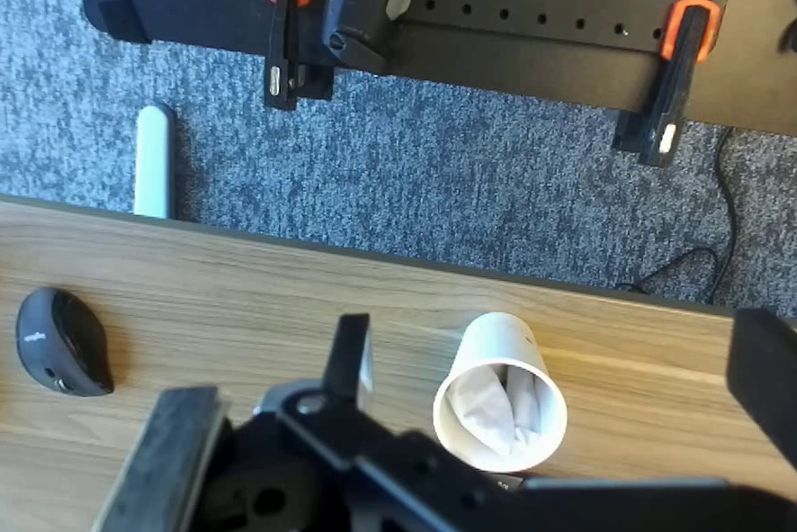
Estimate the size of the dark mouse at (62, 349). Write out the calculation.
Actual span ~ 9.2 cm
Edge pixels: (53, 288), (69, 394)
Apparent span = sqrt((69 - 53)**2 + (394 - 288)**2) = 107 px
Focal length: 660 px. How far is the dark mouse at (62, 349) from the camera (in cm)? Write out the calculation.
Distance from the camera = focal length * actual span / apparent span = 660 * 9.2 / 107 = 56.7 cm
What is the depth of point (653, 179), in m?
1.196
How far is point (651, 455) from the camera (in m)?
0.560
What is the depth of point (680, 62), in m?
0.422
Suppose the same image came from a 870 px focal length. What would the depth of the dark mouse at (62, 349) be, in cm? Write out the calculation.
Distance from the camera = focal length * actual span / apparent span = 870 * 9.2 / 107 = 74.8 cm
